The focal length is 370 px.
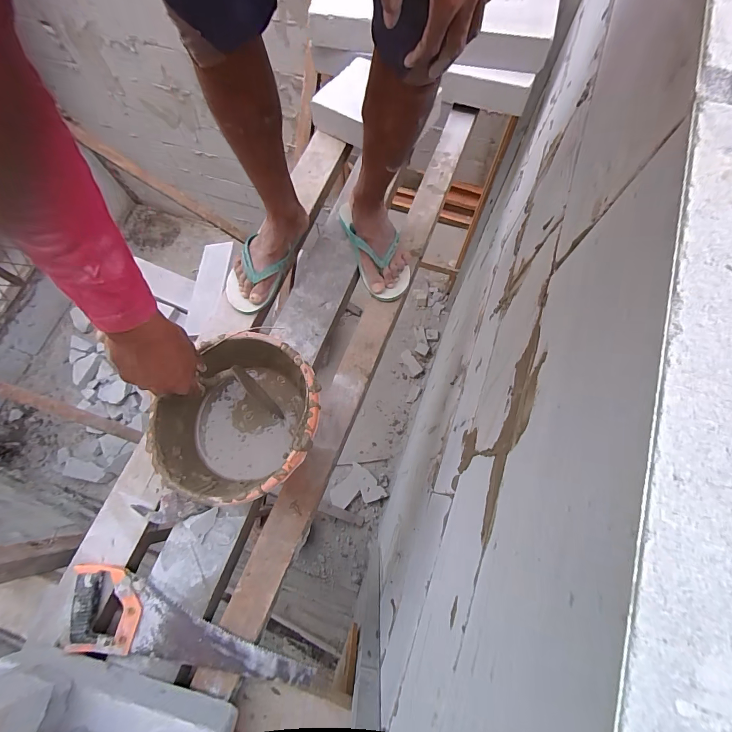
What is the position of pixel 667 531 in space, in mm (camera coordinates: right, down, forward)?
(123, 68, 150)

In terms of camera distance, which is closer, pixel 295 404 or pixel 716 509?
pixel 716 509

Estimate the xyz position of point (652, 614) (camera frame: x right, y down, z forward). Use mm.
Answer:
(109, 95, 141)

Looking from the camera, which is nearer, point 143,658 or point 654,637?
point 654,637

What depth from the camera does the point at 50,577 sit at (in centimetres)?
70.7

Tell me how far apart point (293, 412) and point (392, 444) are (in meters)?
2.072

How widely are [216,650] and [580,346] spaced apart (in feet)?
2.230

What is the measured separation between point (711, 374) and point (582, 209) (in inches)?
10.57

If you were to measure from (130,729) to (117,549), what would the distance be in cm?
24.8

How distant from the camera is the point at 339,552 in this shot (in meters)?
2.313

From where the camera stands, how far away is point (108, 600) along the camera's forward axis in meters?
0.623

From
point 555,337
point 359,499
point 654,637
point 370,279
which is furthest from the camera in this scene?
point 359,499

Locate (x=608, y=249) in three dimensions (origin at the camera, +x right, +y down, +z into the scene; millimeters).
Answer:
(183, -88, 278)

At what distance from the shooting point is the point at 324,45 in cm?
98.6

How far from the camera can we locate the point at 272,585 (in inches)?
24.18

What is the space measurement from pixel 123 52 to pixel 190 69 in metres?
0.339

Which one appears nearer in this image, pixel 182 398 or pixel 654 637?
pixel 654 637

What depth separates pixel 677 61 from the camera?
0.871 feet

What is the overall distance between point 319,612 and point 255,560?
179.8 centimetres

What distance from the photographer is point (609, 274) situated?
0.263 meters

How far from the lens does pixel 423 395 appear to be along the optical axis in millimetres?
2576

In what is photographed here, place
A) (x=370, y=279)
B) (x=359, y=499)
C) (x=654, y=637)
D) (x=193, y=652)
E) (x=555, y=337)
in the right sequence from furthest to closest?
(x=359, y=499) > (x=370, y=279) > (x=193, y=652) > (x=555, y=337) > (x=654, y=637)

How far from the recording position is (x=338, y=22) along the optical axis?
957 mm
